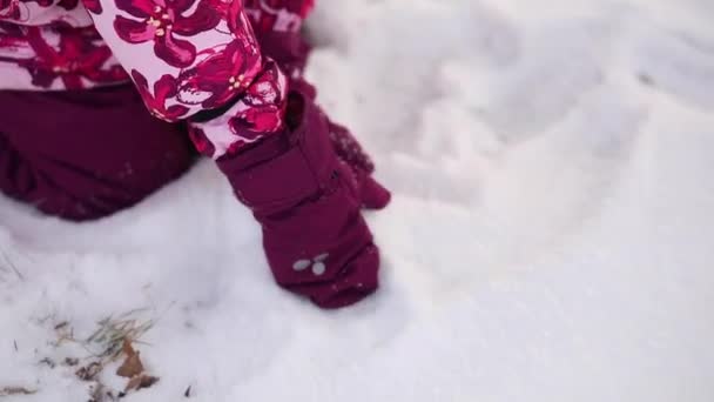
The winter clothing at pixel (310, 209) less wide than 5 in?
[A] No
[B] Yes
B
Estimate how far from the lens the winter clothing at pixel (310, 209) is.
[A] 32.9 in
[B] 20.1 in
A
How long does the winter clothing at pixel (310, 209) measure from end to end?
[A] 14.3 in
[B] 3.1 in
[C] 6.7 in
C
